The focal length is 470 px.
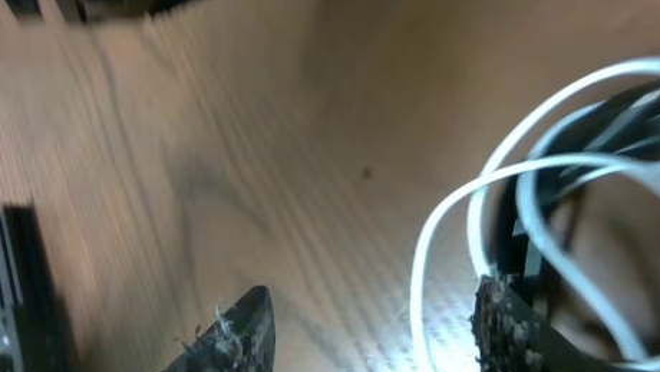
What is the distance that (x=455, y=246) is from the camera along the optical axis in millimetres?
182

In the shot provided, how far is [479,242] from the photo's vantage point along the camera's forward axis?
175 mm

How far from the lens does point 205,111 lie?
29.4 centimetres

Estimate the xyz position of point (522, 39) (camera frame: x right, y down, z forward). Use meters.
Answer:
(0.075, -0.057, 0.174)

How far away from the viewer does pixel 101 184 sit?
363 millimetres

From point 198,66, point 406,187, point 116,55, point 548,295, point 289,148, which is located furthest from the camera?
point 116,55

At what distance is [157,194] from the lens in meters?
0.315

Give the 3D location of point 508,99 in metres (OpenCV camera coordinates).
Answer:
(0.070, -0.033, 0.175)

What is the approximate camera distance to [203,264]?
0.275m

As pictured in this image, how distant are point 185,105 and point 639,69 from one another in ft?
0.838

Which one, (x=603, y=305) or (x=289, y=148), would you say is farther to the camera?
(x=289, y=148)

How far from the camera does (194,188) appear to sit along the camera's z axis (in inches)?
11.43

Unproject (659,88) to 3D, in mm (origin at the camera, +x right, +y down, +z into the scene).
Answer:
(105, -31, 140)

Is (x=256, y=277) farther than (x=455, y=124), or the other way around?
(x=256, y=277)

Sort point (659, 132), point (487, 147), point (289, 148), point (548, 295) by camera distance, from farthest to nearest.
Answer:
1. point (289, 148)
2. point (487, 147)
3. point (548, 295)
4. point (659, 132)

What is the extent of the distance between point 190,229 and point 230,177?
44mm

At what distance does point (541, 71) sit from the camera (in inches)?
6.63

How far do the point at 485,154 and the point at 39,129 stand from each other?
0.431m

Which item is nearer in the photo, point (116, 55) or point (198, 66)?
point (198, 66)

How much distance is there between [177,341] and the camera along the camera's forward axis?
0.921 feet

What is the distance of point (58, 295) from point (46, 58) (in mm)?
236

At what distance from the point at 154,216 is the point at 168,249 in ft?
0.092

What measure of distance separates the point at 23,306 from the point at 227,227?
8.19 inches
